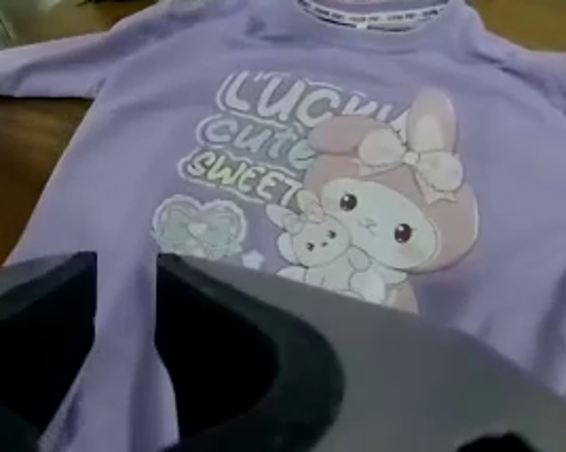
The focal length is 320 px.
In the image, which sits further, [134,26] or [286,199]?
[134,26]

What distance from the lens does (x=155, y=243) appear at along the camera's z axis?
0.625ft

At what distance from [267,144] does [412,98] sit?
0.124m

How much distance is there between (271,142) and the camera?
23.2 cm

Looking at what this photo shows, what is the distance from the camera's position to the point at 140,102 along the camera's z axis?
22.8cm

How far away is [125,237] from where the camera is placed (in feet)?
0.609

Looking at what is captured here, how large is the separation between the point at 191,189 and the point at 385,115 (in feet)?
0.507

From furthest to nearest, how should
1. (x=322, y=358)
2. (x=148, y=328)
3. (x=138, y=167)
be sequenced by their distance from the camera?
(x=138, y=167) > (x=148, y=328) > (x=322, y=358)

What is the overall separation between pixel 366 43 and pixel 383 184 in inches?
5.74

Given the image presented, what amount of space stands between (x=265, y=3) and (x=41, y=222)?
0.292 m

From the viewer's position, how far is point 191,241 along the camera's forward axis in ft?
0.639

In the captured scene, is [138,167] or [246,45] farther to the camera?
[246,45]

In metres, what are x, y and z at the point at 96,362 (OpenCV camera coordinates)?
(-0.088, 0.079, 0.155)

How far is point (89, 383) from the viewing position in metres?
0.151

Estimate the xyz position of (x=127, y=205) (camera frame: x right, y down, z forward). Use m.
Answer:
(-0.097, -0.008, 0.194)

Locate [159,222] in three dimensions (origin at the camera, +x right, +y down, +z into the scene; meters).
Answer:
(-0.075, 0.001, 0.197)

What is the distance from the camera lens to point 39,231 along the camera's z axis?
17.3 centimetres

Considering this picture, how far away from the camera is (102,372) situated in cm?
15.5

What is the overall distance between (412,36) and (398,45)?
1.6 cm

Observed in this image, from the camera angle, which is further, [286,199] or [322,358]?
[286,199]

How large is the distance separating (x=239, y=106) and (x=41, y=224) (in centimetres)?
17.4

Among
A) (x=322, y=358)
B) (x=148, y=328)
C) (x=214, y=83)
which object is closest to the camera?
(x=322, y=358)

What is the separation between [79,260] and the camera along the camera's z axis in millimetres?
95
